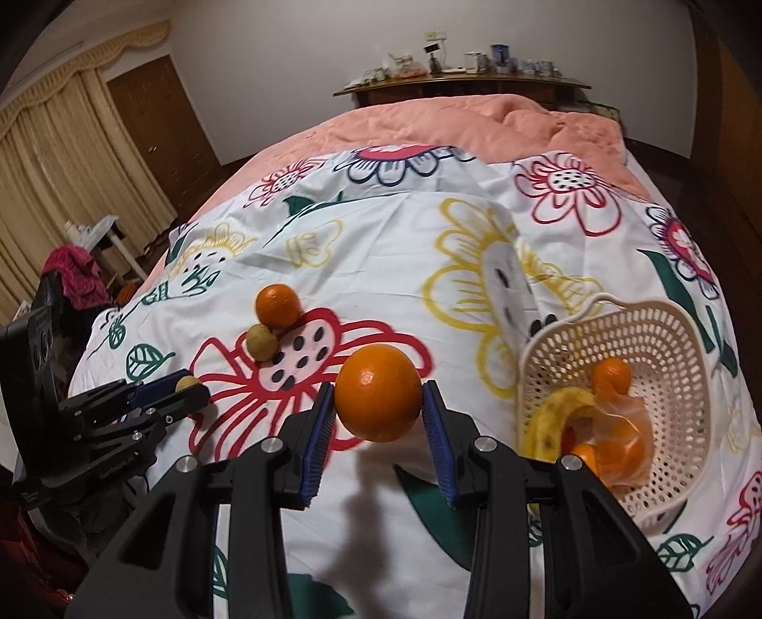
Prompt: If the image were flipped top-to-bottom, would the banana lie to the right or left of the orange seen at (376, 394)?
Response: Right

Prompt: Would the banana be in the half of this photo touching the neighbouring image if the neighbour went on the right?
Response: Yes

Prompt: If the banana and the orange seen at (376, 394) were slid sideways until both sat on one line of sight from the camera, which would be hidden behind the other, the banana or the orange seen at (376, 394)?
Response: The banana

